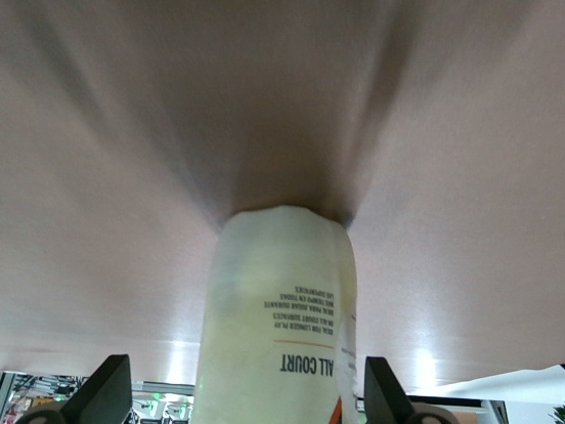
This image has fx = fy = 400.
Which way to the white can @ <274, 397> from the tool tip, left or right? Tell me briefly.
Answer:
To grasp the white can @ <274, 397>, the jaws have to slide right.
